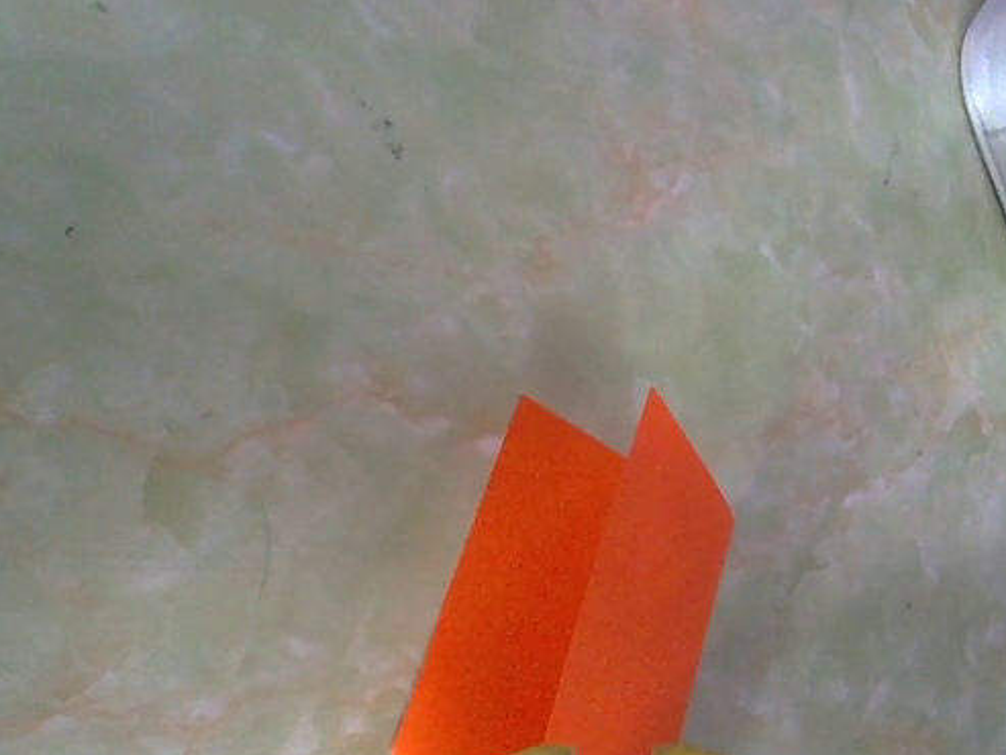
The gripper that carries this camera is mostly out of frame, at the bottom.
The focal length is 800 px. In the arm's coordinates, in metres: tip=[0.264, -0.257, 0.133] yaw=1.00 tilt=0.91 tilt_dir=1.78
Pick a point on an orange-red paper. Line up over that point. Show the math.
Orange-red paper: at (525, 607)
Where the gripper would land: (267, 638)
Gap right in the picture ≈ 0.070 m
Gap up in the picture ≈ 0.004 m
Picture right, in the arm's axes = (cos(yaw), sin(yaw)) = (cos(1.00), sin(1.00)) = (0.540, 0.841)
Picture up, in the arm's axes = (-sin(yaw), cos(yaw)) = (-0.841, 0.540)
Move = gap right × picture right + gap up × picture up = 0.070 × (0.540, 0.841) + 0.004 × (-0.841, 0.540) = (0.034, 0.061) m
Goal = tip + move = (0.264, -0.257) + (0.034, 0.061) = (0.298, -0.196) m
Distance to move = √(0.034² + 0.061²) = 0.070 m
Lined up before the move (within 0.02 m)? 0.070 ≥ 0.02, so no
